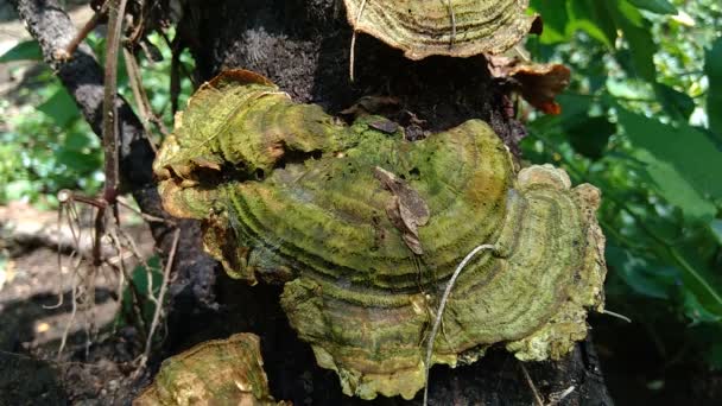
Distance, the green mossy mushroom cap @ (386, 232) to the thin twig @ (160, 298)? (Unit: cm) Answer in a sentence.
As the crow flies, the green mossy mushroom cap @ (386, 232) to the thin twig @ (160, 298) is 10.2 centimeters.
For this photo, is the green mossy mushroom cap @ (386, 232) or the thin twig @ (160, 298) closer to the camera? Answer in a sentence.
Checking the green mossy mushroom cap @ (386, 232) against the thin twig @ (160, 298), the one with less depth is the green mossy mushroom cap.
